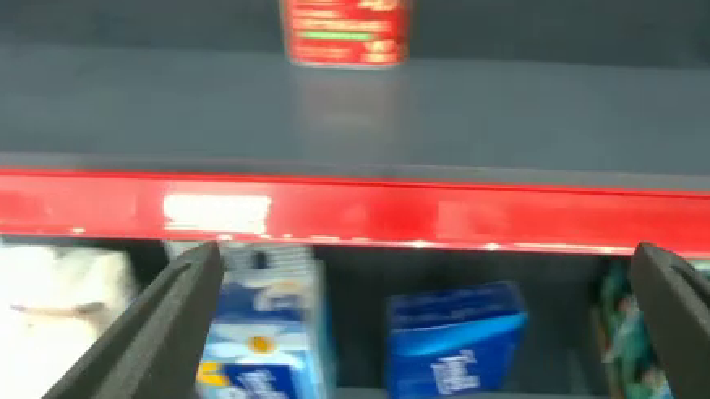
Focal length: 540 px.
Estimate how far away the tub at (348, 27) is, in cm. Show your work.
Real size ~ 8.5 cm
Edge pixels: (282, 27), (406, 27)
Size in pixels = 406 - 282 = 124 px
Depth = focal length * real size / size in pixels = 540 * 8.5 / 124 = 37.0 cm
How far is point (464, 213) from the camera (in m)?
0.311
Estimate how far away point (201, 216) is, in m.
0.314
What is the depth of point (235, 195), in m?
0.311
